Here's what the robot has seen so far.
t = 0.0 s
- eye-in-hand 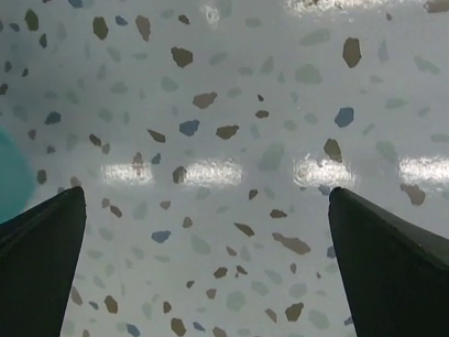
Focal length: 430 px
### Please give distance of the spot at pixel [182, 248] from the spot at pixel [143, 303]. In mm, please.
75 millimeters

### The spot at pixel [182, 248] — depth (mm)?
382 millimeters

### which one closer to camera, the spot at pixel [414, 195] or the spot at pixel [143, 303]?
the spot at pixel [414, 195]

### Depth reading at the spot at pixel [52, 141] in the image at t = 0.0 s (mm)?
397 millimeters

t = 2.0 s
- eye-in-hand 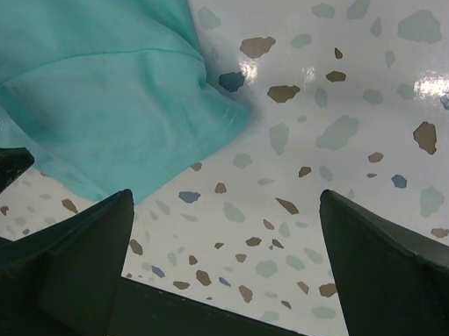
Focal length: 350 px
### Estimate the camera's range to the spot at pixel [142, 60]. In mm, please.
198 millimeters

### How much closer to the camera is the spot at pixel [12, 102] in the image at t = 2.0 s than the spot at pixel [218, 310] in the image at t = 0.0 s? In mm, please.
137 millimeters

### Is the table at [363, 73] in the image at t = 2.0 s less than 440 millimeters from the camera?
yes

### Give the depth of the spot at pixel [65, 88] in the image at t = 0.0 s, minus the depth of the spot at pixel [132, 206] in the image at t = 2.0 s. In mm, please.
230 millimeters

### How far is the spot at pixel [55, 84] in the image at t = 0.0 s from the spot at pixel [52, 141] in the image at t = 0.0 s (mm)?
54 millimeters

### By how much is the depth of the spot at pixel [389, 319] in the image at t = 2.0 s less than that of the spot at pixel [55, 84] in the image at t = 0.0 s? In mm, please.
294 millimeters

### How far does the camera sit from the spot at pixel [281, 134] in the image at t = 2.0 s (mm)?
217 millimeters

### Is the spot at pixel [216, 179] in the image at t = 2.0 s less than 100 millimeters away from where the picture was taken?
no

